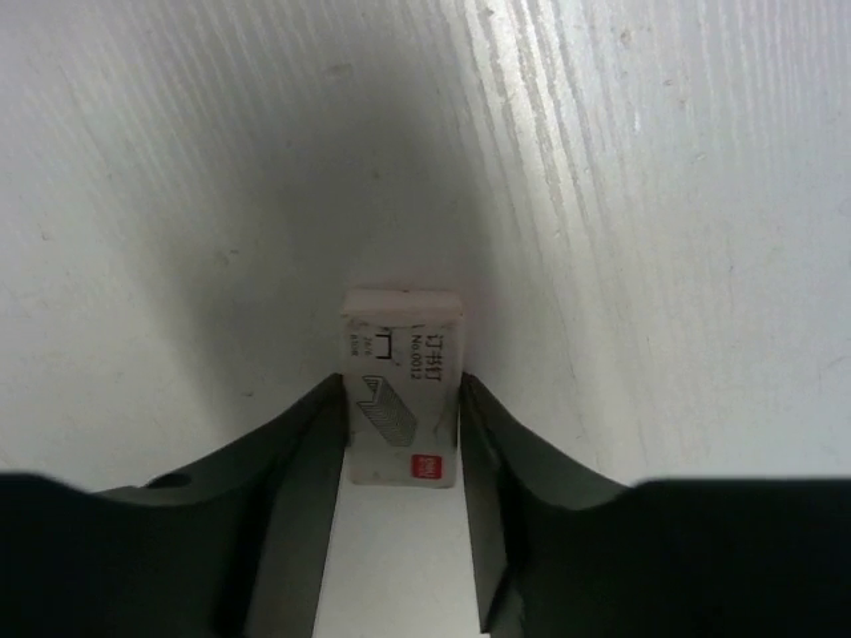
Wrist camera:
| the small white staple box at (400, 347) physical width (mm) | 29 |
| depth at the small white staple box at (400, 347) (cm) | 13 |
